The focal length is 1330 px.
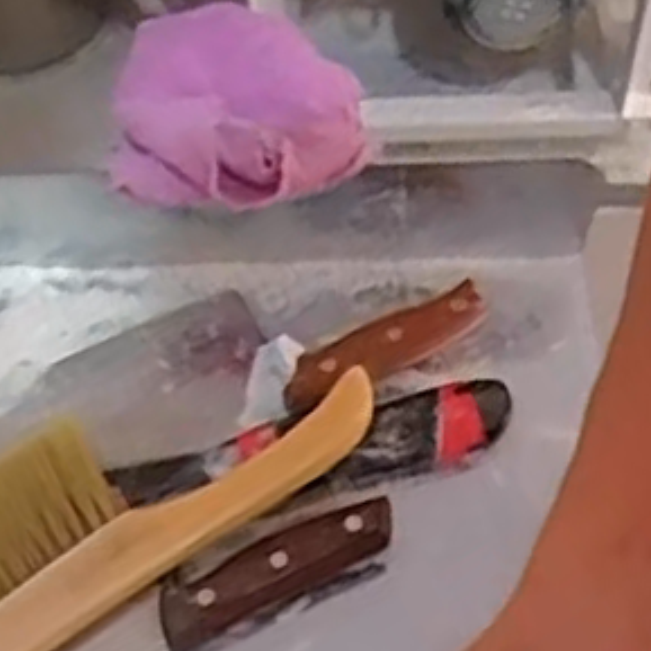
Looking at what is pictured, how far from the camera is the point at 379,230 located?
0.809m

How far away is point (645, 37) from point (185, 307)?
120.5 cm

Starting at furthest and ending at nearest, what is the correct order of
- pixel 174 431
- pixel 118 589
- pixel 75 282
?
pixel 75 282 → pixel 174 431 → pixel 118 589

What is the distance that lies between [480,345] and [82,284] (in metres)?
0.239

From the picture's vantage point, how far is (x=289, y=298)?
0.793 meters

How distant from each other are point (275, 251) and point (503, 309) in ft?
0.463

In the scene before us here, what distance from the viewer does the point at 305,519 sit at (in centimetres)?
69.1

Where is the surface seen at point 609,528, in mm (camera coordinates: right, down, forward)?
(69, 49, 331)

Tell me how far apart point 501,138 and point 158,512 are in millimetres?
1455

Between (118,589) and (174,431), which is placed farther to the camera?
(174,431)

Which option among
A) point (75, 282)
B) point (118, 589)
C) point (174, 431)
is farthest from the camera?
point (75, 282)

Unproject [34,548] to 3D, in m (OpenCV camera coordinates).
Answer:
(-0.143, 0.110, 0.662)

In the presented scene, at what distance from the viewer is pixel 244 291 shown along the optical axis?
794 millimetres

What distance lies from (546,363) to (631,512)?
44.3 cm

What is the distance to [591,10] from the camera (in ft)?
6.722

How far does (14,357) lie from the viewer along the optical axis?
0.764 metres

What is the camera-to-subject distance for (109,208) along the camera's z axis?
2.661 feet

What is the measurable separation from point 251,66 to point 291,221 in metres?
0.108

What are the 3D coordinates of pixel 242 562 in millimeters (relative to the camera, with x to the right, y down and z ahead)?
(-42, 118, 674)

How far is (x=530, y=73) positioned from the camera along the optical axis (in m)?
2.198

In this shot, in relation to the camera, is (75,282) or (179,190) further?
(75,282)

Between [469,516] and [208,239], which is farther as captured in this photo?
[208,239]

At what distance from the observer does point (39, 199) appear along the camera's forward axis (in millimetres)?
815
